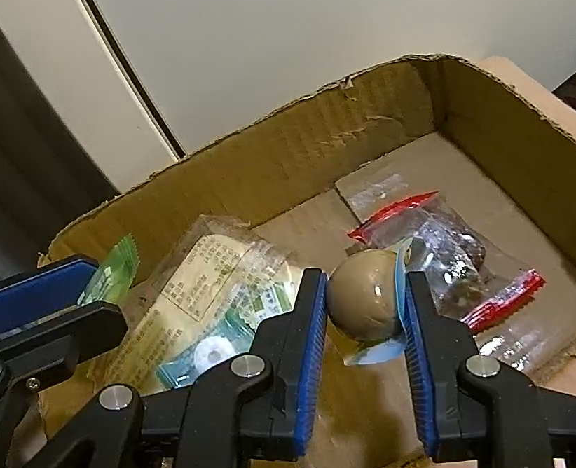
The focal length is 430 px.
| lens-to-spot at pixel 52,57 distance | 0.163 meters. |
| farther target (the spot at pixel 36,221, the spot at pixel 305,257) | The spot at pixel 36,221. |
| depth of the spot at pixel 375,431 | 0.176 meters. |
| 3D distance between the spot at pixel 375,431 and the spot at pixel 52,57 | 0.219 meters. |
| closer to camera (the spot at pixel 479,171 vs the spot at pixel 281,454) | The spot at pixel 281,454. |
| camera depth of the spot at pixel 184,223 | 0.242 meters. |
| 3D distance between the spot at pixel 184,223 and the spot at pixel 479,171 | 0.172 meters. |
